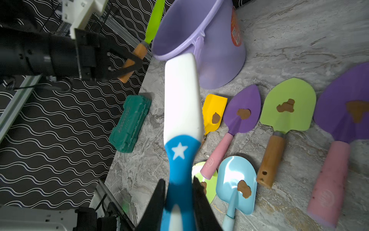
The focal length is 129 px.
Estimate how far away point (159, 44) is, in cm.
34.6
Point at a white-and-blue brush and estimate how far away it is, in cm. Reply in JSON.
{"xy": [181, 96], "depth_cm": 11.5}
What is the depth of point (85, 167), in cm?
61.9
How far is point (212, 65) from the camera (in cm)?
28.6
